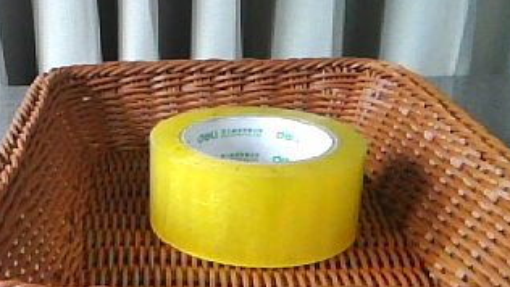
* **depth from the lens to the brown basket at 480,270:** 14in
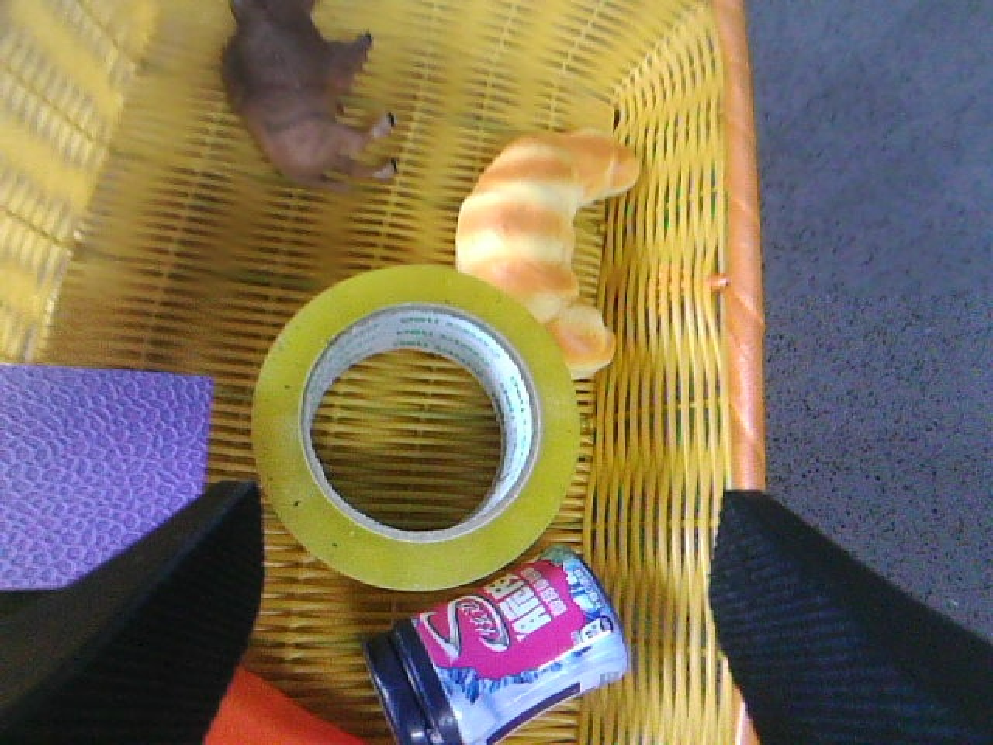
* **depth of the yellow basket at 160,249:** 12in
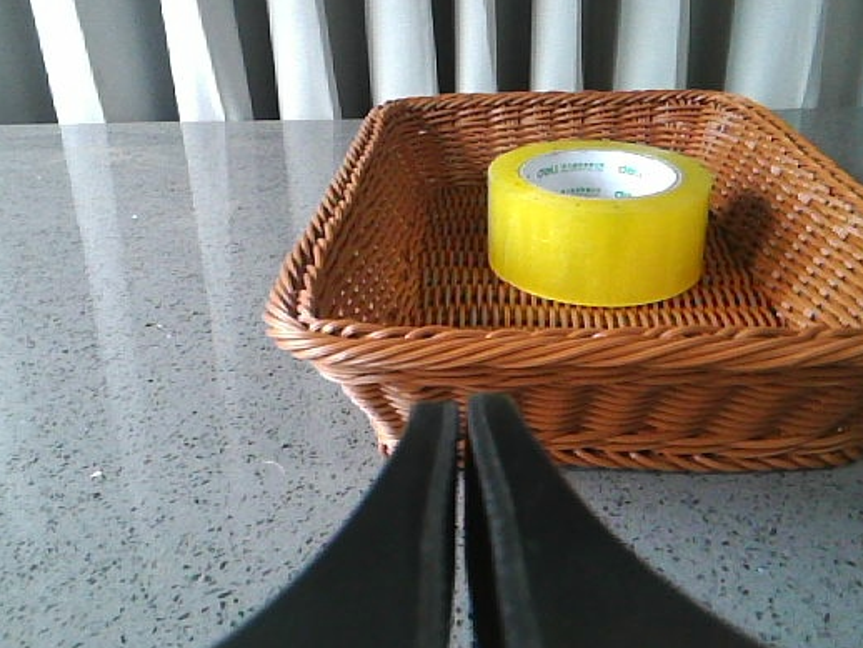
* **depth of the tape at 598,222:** 15in
